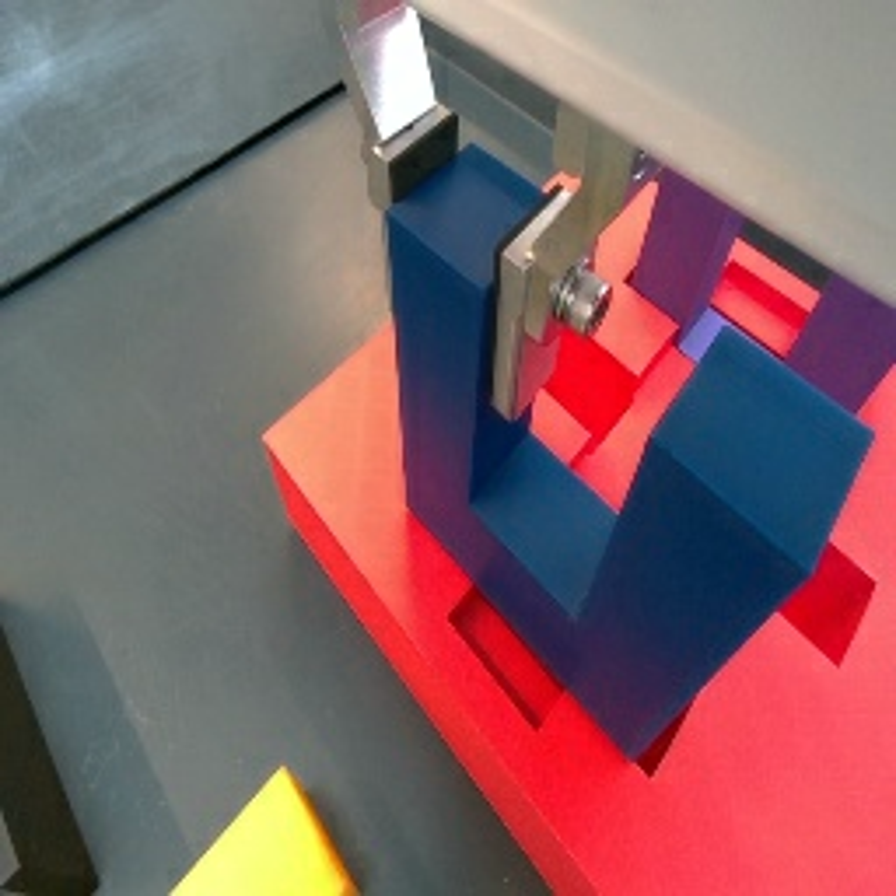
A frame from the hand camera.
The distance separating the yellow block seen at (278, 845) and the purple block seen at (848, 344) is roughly 243 millimeters.
